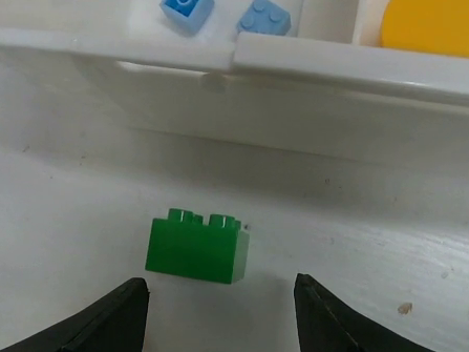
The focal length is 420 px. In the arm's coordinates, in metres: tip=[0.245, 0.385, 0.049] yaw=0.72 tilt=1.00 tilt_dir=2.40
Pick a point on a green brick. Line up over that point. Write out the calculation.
Green brick: pixel (189, 247)
Spot straight below the gripper: (220, 285)
Gap right in the picture ~ -0.010 m
Gap up in the picture ~ 0.013 m
Picture right, in the arm's axes = (cos(yaw), sin(yaw)) = (cos(0.72), sin(0.72)) = (0.752, 0.659)
Picture up, in the arm's axes = (-sin(yaw), cos(yaw)) = (-0.659, 0.752)
Move = gap right * picture right + gap up * picture up = -0.010 * (0.752, 0.659) + 0.013 * (-0.659, 0.752) = (-0.016, 0.003) m
Target = tip + move = (0.245, 0.385) + (-0.016, 0.003) = (0.229, 0.388) m
Length of the move = sqrt((-0.016)**2 + 0.003**2) = 0.016 m
Lined up to begin with (within 0.02 m)? 0.016 < 0.02, so yes
